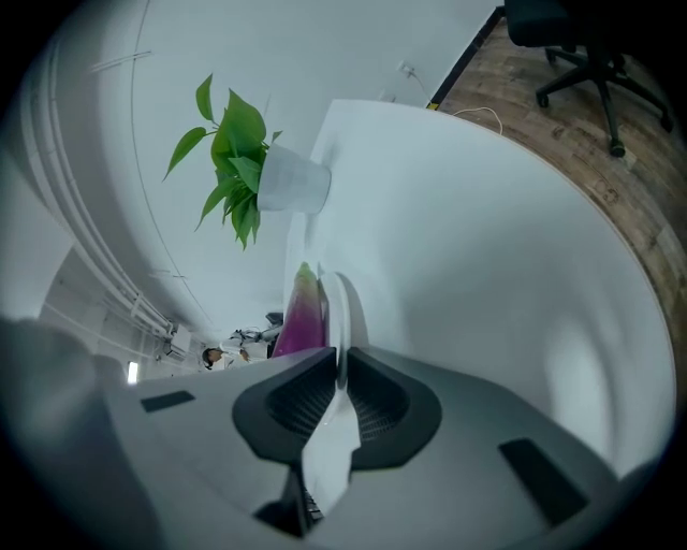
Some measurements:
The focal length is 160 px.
Find the distance between the plate seen at (345, 306) and the camera.
(a) 8.2 centimeters (b) 4.8 centimeters (c) 2.8 centimeters (d) 14.0 centimeters
(d)
the depth at the eggplant seen at (303, 317)?
(a) 14.7 centimeters (b) 25.1 centimeters (c) 8.6 centimeters (d) 42.7 centimeters
(a)
i need the depth for the white pot seen at (292, 182)
(a) 19.6 centimeters (b) 37.2 centimeters (c) 10.4 centimeters (d) 70.4 centimeters
(a)
What's nearer the camera in this picture, the surface at (434, 132) or the surface at (287, 172)?
(a) the surface at (287, 172) (b) the surface at (434, 132)
(b)
